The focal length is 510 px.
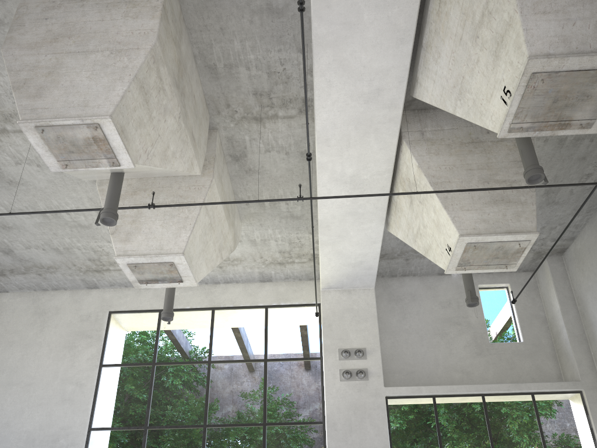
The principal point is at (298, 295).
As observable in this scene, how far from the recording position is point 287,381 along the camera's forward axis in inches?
1266

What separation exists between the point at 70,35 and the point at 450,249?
617cm

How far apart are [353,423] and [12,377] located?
29.8 ft

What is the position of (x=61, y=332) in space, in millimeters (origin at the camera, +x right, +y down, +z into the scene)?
(-6558, 1022, 14171)

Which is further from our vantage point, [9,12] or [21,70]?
[9,12]

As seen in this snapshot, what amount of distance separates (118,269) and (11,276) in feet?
10.0

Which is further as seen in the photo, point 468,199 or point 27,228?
point 27,228

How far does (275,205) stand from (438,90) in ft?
16.4

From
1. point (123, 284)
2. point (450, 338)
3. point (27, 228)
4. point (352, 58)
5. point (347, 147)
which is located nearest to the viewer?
point (352, 58)

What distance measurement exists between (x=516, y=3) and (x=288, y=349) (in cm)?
5989

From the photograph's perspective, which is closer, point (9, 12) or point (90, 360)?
point (9, 12)

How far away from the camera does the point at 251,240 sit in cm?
1270

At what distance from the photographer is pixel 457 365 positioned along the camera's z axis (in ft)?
43.0

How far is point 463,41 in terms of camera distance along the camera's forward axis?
6318 millimetres

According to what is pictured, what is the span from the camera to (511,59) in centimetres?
556

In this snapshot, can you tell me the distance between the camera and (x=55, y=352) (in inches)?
547

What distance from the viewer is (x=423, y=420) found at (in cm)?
3068

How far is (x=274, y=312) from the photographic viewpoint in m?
29.3

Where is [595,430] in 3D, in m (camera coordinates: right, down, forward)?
(6.62, 3.01, 11.41)

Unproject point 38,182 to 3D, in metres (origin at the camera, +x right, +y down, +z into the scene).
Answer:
(-5.45, -2.35, 10.72)

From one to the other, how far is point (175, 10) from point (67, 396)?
32.8 ft

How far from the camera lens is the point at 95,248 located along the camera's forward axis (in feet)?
42.5

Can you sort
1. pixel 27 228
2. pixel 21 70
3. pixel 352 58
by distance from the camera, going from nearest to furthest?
pixel 21 70
pixel 352 58
pixel 27 228
